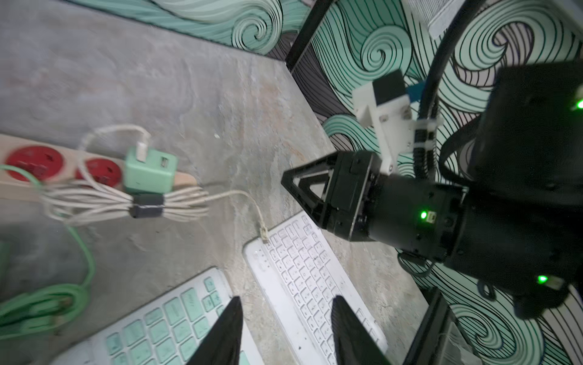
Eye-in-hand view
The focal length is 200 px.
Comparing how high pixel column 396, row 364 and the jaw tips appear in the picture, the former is lower.
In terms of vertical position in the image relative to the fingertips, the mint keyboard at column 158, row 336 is further down.
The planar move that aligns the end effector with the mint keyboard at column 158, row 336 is 0.124 m left and 0.121 m down.
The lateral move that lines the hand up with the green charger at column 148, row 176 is 0.130 m left.
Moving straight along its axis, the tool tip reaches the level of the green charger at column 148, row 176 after 0.112 m.
